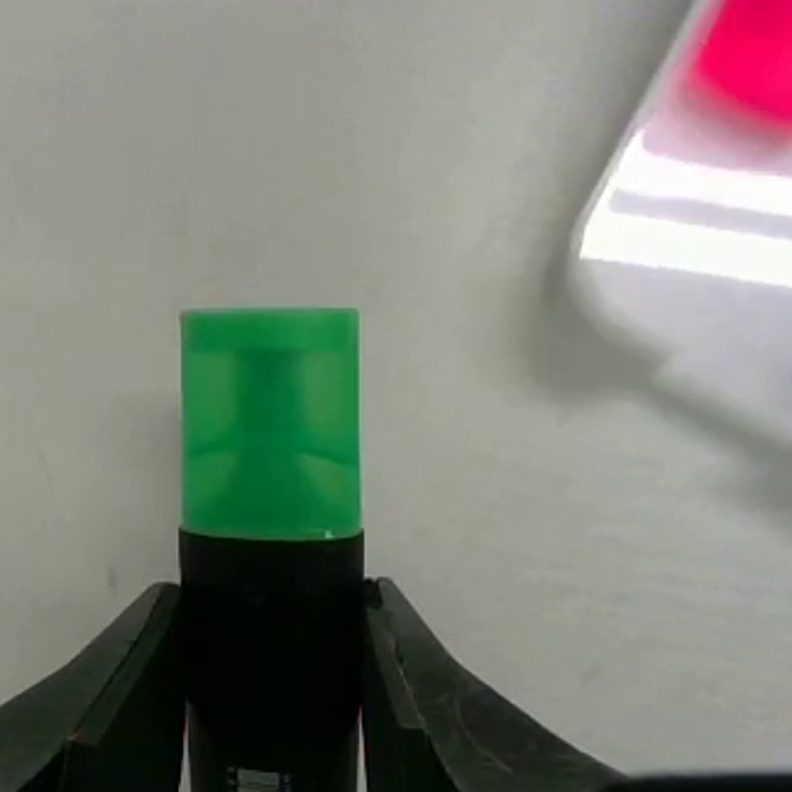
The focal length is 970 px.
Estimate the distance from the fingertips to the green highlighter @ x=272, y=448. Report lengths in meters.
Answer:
0.030 m.
